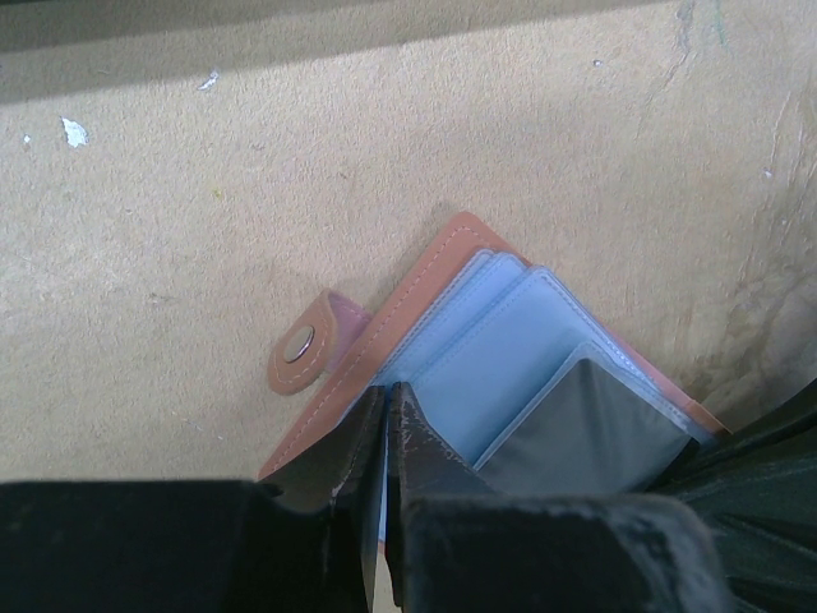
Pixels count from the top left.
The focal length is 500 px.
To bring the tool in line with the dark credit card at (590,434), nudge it right.
